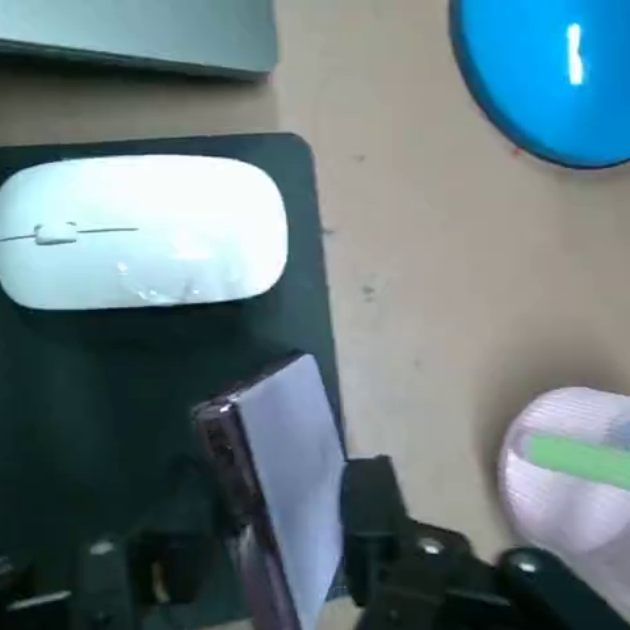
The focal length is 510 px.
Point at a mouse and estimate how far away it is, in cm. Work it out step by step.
Pixel: (141, 231)
Opposite edges: (135, 155), (142, 306)
Size in pixels = √((142 - 135)² + (306 - 155)²) = 151 px
True size ≈ 5.6 cm
Depth = focal length × true size / size in pixels = 510 × 5.6 / 151 = 18.9 cm
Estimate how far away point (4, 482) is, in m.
0.201
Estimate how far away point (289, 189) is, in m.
0.223
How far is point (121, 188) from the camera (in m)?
0.187
